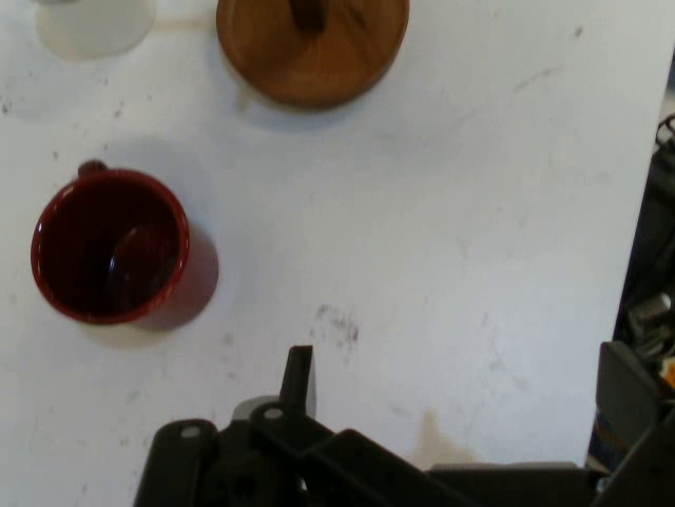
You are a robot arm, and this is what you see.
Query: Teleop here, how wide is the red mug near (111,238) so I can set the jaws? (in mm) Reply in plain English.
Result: In reality, the red mug near (111,238) is 97 mm wide.
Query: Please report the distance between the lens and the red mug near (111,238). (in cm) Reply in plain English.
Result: The distance from the camera to the red mug near (111,238) is 46.4 cm.
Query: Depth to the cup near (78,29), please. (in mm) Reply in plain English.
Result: The z-distance from the camera to the cup near (78,29) is 483 mm.
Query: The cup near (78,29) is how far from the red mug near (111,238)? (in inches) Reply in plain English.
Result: The segment joining the red mug near (111,238) and the cup near (78,29) has a length of 6.4 in.
